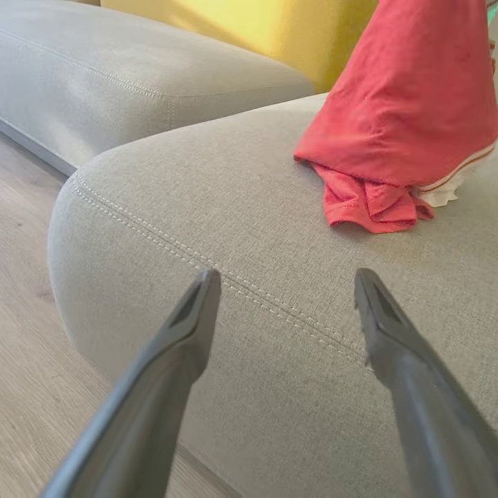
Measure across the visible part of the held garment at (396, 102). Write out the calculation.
Actual size ≈ 14.4 cm
Endpoints: (342, 72), (488, 155)
Size in pixels = √((488 − 342)² + (155 − 72)²) = 168 px
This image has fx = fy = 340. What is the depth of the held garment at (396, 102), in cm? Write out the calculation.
Depth = focal length × actual size / size in pixels = 340 × 14.4 / 168 = 29.1 cm
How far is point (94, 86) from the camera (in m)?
0.63
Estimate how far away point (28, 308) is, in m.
0.56
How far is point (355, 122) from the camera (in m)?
0.28
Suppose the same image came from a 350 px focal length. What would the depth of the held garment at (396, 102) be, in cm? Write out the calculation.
Depth = focal length × actual size / size in pixels = 350 × 14.4 / 168 = 30.0 cm
